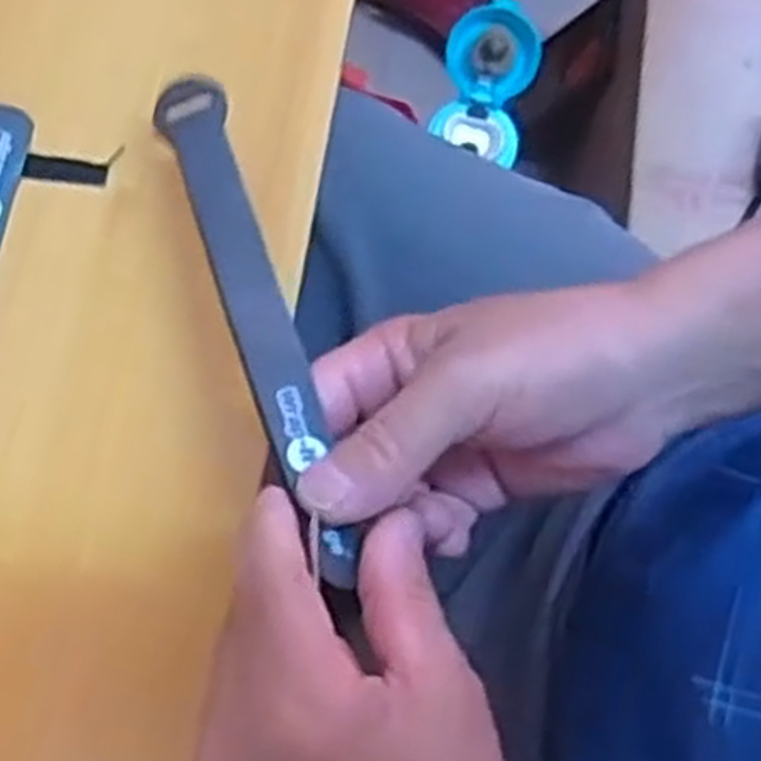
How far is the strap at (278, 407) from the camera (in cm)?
38.3
